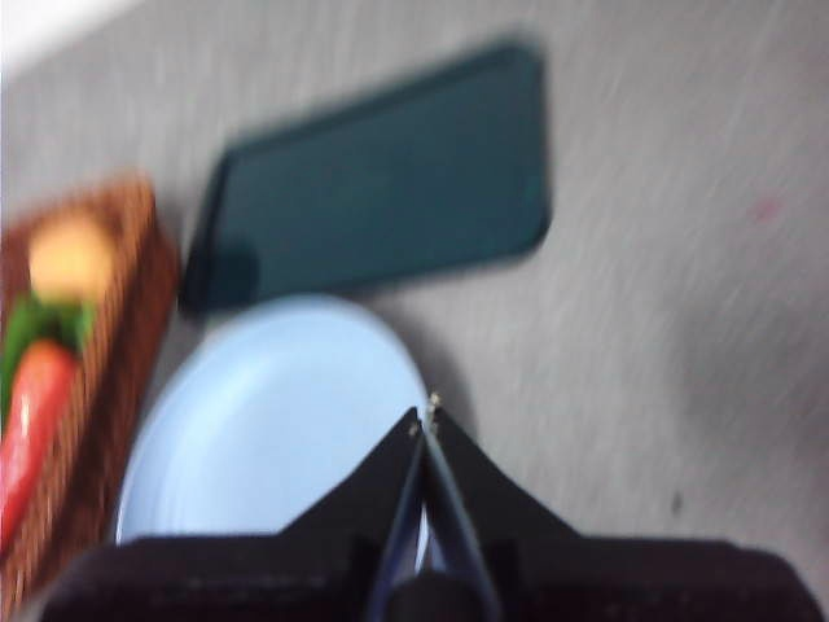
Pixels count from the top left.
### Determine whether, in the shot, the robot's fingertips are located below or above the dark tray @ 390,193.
Below

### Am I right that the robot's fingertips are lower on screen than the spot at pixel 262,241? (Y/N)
Y

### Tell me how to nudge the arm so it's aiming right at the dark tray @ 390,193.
Left by 22 mm, up by 8 mm

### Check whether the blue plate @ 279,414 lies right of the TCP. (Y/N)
N

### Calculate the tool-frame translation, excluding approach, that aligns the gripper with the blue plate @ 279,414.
Left by 86 mm, down by 109 mm

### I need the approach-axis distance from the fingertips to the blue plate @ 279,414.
192 mm

